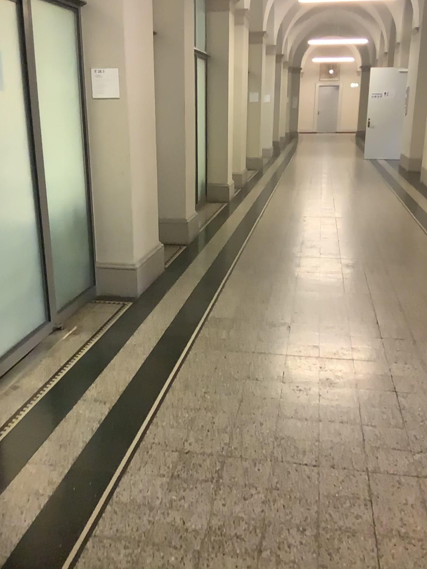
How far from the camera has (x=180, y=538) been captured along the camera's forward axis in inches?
86.0

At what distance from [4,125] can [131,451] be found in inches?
77.7

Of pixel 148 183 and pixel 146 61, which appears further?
pixel 148 183

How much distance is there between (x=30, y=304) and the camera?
392 cm

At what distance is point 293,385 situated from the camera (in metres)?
3.41

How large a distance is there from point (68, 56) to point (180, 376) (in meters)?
2.59

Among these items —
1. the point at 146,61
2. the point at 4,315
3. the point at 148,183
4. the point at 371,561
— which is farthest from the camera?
the point at 148,183

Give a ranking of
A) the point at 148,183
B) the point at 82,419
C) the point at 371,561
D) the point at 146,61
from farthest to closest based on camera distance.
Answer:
the point at 148,183 → the point at 146,61 → the point at 82,419 → the point at 371,561

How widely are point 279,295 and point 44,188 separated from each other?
78.8 inches

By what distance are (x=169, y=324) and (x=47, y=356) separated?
2.97ft

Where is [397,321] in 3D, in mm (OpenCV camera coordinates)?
(1312, 266, 4423)

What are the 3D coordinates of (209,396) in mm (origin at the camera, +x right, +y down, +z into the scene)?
(-20, 600, 3281)

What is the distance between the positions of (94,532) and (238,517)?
535 mm

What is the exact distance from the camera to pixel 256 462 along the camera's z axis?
2.66 metres

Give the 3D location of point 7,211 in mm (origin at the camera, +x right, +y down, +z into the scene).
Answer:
(-1193, -421, 3546)

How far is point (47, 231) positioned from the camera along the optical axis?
410 centimetres

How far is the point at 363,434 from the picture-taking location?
289cm

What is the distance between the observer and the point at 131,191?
476 centimetres

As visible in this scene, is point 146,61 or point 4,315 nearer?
point 4,315

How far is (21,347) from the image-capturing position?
3750 mm

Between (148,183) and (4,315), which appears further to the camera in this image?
(148,183)

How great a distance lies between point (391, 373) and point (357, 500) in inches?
50.9

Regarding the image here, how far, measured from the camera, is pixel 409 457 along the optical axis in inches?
106
